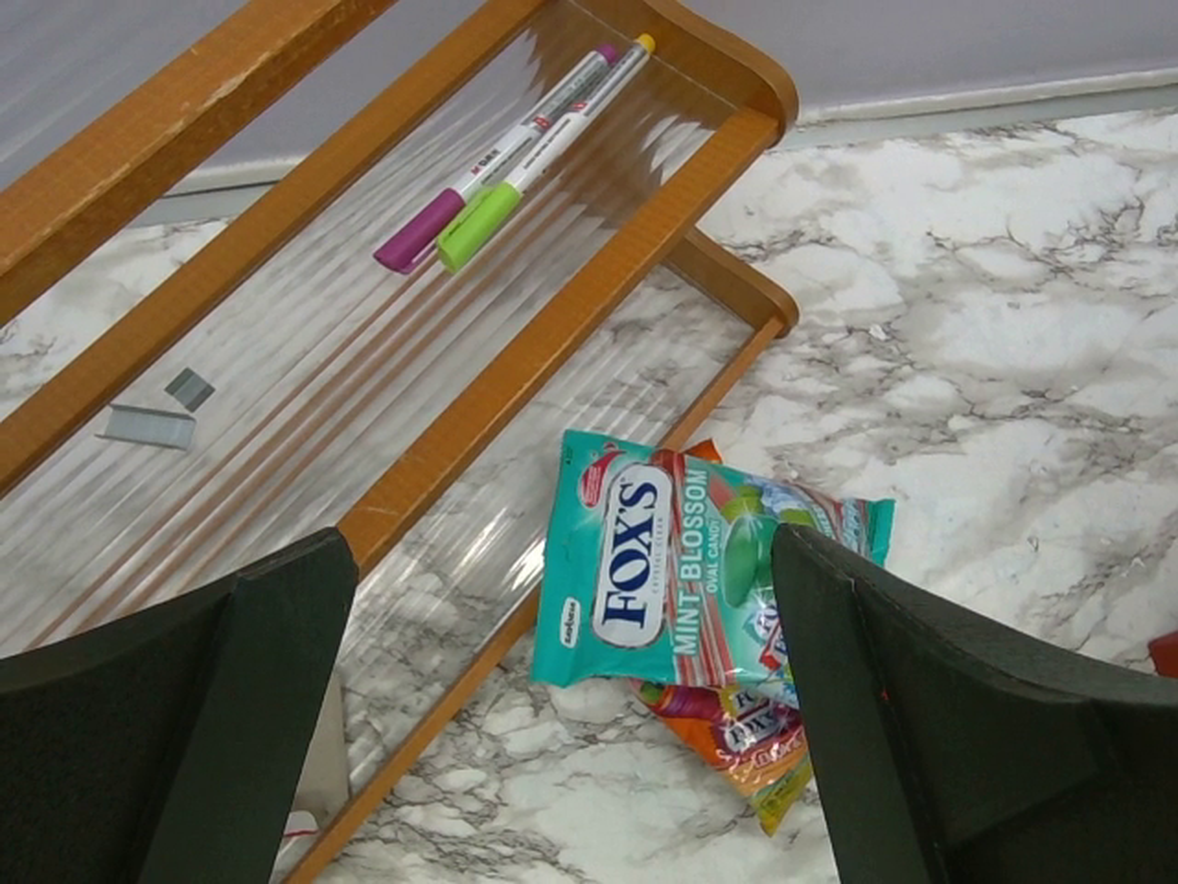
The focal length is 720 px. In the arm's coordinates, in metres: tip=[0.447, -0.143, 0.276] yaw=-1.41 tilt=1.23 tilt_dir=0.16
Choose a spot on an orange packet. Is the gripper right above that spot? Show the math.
Orange packet: pixel (746, 746)
Where the gripper would land: (582, 639)
Error right in the image ≈ 0.076 m
Error up in the image ≈ -0.047 m
Image right, in the arm's axes = (cos(yaw), sin(yaw)) = (cos(-1.41), sin(-1.41)) = (0.160, -0.987)
Image up, in the arm's axes = (-sin(yaw), cos(yaw)) = (0.987, 0.160)
Move = error right × image right + error up × image up = 0.076 × (0.160, -0.987) + (-0.047) × (0.987, 0.160) = (-0.034, -0.083) m
Goal = tip + move = (0.447, -0.143) + (-0.034, -0.083) = (0.413, -0.226) m
Length of the move = √((-0.034)² + (-0.083)²) = 0.090 m
Lined up (within 0.02 m)? 0.090 ≥ 0.02, so no
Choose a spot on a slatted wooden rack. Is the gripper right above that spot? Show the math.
Slatted wooden rack: pixel (553, 341)
Where the gripper would land: (582, 639)
Error right in the image ≈ -0.009 m
Error up in the image ≈ 0.101 m
Image right, in the arm's axes = (cos(yaw), sin(yaw)) = (cos(-1.41), sin(-1.41)) = (0.160, -0.987)
Image up, in the arm's axes = (-sin(yaw), cos(yaw)) = (0.987, 0.160)
Move = error right × image right + error up × image up = -0.009 × (0.160, -0.987) + 0.101 × (0.987, 0.160) = (0.098, 0.025) m
Goal = tip + move = (0.447, -0.143) + (0.098, 0.025) = (0.545, -0.118) m
Length of the move = √(0.098² + 0.025²) = 0.101 m
Lined up (within 0.02 m)? 0.101 ≥ 0.02, so no
